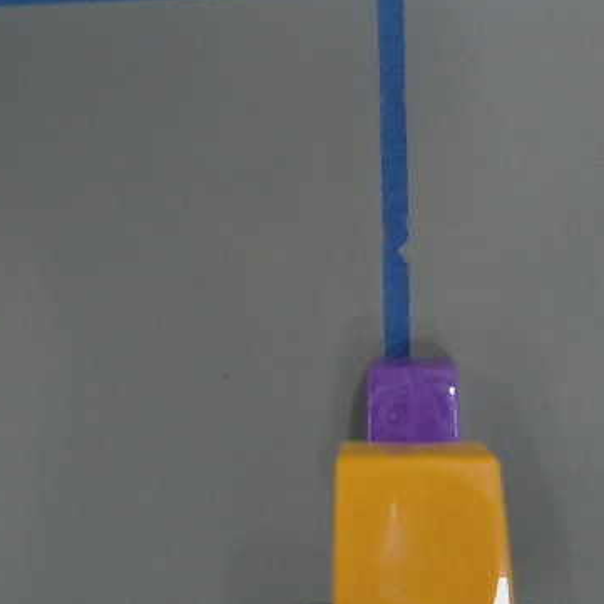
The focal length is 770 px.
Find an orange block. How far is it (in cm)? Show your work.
Pixel: (422, 532)
Endpoints: (335, 539), (507, 539)
Size in the image = 507 - 335 = 172 px
Actual size ~ 4.2 cm
Distance from the camera = focal length * actual size / size in the image = 770 * 4.2 / 172 = 18.8 cm
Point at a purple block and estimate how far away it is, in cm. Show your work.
Pixel: (410, 394)
Endpoints: (368, 401), (457, 401)
Size in the image = 457 - 368 = 89 px
Actual size ~ 3.1 cm
Distance from the camera = focal length * actual size / size in the image = 770 * 3.1 / 89 = 26.8 cm
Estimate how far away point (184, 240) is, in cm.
29.6
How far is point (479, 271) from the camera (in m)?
0.29
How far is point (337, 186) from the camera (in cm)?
29.1
